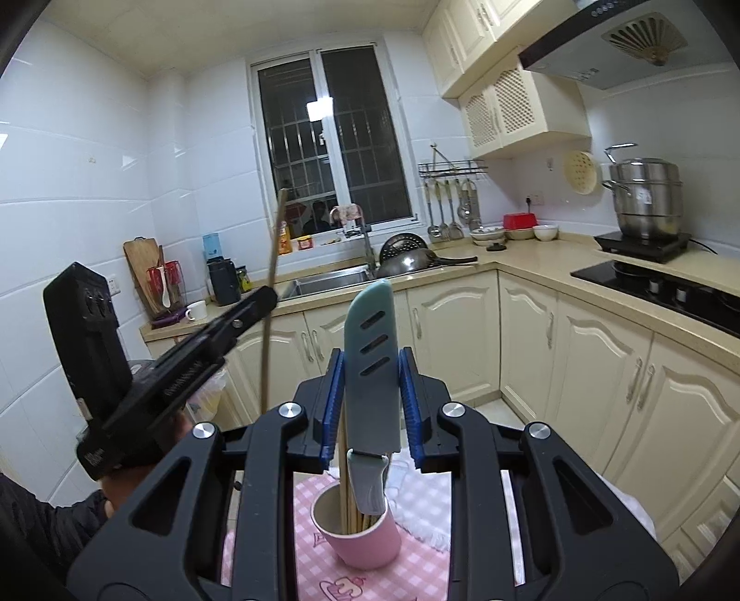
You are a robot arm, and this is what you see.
> What's the distance between the sheathed knife near (370, 365) and pixel (389, 62)?
About 2.02 m.
> From this vantage point, how far off is pixel (238, 180)?
About 1.50 m.
> Compute the depth of pixel (235, 435) in camera coordinates.
About 0.07 m.
> Tell me how far into the scene the sheathed knife near (370, 365) sits, measured from the camera.
About 0.11 m.
> If I'm looking through this camera, how far away is pixel (389, 62)?
About 1.46 m.
> Quick check: how far is pixel (388, 147) from pixel (506, 172)?
About 0.81 m.
